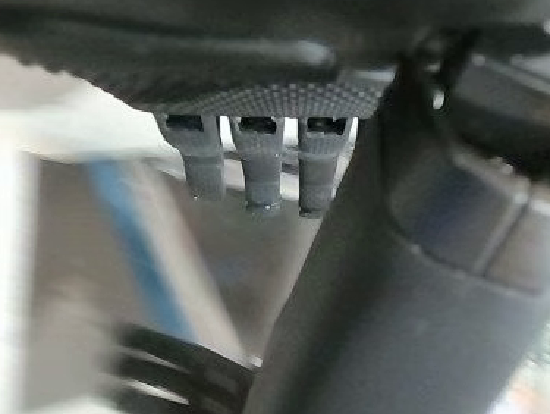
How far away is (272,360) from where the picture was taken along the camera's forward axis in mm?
84

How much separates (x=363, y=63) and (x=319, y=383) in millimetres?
48

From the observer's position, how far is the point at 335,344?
0.217ft

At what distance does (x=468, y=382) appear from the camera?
6.2cm

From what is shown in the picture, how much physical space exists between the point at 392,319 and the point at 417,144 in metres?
0.02

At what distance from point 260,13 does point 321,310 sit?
0.137 ft

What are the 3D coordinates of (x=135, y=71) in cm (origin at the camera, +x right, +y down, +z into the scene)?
(-1.8, -1.8, 6.4)

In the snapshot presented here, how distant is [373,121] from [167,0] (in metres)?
0.03

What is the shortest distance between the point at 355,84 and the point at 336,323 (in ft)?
0.12

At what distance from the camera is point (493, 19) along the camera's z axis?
49 mm

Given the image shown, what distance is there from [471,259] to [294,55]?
0.03 metres

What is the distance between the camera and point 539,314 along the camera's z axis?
5.7 cm

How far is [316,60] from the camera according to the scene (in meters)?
0.06

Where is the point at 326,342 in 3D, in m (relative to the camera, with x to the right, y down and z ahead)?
(0.008, 0.021, 0.067)

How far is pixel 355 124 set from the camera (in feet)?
0.40

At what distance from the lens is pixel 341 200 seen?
70 mm

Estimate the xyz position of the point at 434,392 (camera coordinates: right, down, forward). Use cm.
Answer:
(2.4, 2.8, 6.4)

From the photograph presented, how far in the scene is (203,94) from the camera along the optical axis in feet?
0.26
